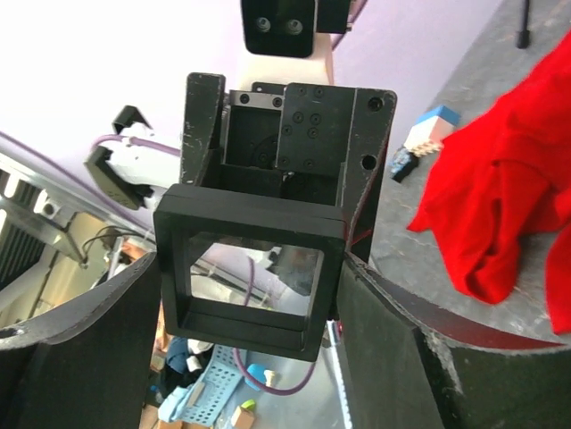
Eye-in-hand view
- Let me check the distance from the surface at (241, 143) to the surface at (351, 356). In mm, please. Reply in plain English.
- It comes to 156 mm.
- Let me check the distance from the surface at (299, 178) to the surface at (368, 129). In mm, please. Reply in plain English.
- It comes to 53 mm.
- Let me check the distance from the surface at (542, 261) to the surface at (508, 328). In mm, please. Reply in plain English.
- It comes to 62 mm.
- Can you tell how far the surface at (241, 143) is from the camera? In mm, please. Reply in plain English.
- That's 241 mm.
- I'd like the distance from the camera to the surface at (22, 399). In mm, please. Reply in plain English.
- It's about 53 mm away.
- I want to know how far the surface at (299, 178) is from the camera. In mm, please. Reply in plain English.
- Roughly 238 mm from the viewpoint.
- the depth at the surface at (351, 356)? In mm, please. Reply in plain English.
- The depth is 122 mm.
